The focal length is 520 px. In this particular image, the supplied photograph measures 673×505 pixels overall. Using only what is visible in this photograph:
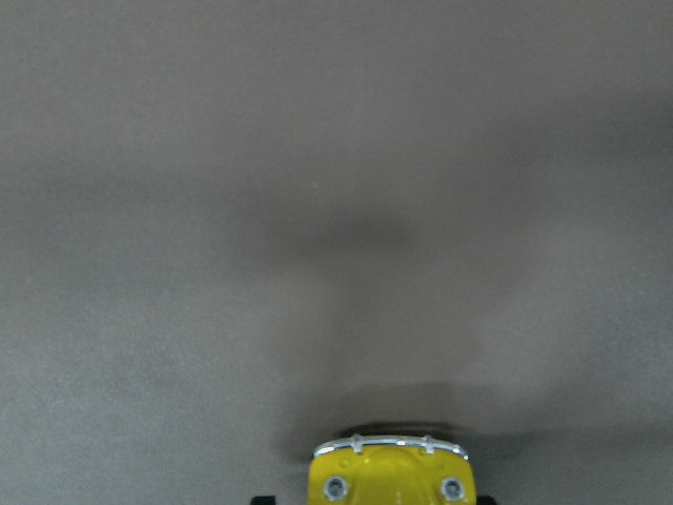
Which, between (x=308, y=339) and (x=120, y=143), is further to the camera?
(x=308, y=339)

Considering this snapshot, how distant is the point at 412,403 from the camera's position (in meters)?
0.142

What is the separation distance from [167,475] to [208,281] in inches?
3.11

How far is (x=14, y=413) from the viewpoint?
0.149m

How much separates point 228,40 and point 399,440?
0.106 m

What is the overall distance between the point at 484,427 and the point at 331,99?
0.330 ft

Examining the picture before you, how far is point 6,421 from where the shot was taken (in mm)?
151

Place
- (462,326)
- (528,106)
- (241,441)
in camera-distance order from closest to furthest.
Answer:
(528,106) < (462,326) < (241,441)

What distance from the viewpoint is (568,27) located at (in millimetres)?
92

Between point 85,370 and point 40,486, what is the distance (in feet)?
0.196

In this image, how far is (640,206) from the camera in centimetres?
11.0

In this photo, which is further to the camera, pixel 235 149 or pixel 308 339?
pixel 308 339

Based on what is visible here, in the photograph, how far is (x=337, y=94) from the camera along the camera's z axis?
99 mm

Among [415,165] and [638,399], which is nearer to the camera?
[415,165]

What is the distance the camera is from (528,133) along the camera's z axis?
102 millimetres

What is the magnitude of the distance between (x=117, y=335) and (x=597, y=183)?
121 millimetres

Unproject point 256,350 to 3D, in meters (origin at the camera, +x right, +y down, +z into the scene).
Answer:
(-0.033, 0.025, 0.133)

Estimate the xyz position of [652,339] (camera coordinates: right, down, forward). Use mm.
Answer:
(68, 22, 129)

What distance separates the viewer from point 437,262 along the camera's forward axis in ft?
0.388

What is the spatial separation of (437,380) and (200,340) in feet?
0.206

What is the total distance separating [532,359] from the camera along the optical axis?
0.133m

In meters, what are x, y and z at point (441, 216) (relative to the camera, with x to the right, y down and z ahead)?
(0.013, -0.008, 0.112)

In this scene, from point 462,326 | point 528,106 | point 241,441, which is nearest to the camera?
point 528,106
